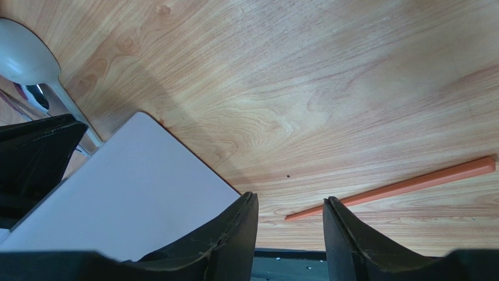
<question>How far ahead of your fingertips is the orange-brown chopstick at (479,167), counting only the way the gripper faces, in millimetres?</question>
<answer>19 mm</answer>
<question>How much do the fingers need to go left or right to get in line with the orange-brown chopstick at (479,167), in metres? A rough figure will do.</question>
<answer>0.10 m to the right</answer>
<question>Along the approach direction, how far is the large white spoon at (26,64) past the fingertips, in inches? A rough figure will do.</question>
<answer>4 in</answer>
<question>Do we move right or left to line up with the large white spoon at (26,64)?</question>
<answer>left</answer>
